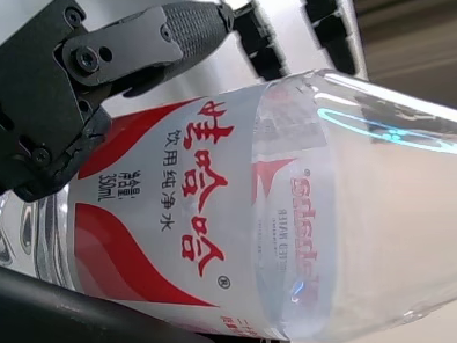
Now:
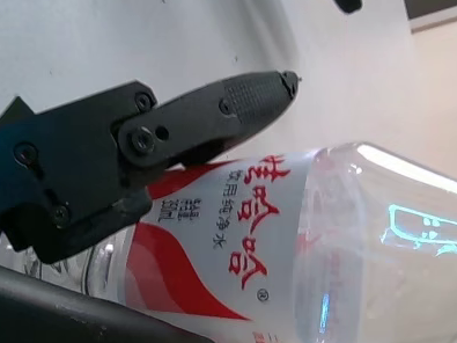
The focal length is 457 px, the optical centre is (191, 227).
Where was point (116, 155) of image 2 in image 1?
on the gripper
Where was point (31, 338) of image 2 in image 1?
on the gripper
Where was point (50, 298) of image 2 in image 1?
on the gripper
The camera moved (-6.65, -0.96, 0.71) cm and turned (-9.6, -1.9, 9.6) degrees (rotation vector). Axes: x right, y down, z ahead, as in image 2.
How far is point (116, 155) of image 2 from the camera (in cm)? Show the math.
Match in image 1: it moves with the camera, so can't triangulate
Estimated depth ≈ 8.4 cm
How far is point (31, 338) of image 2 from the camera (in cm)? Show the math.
Match in image 1: it moves with the camera, so can't triangulate
Estimated depth ≈ 6.0 cm
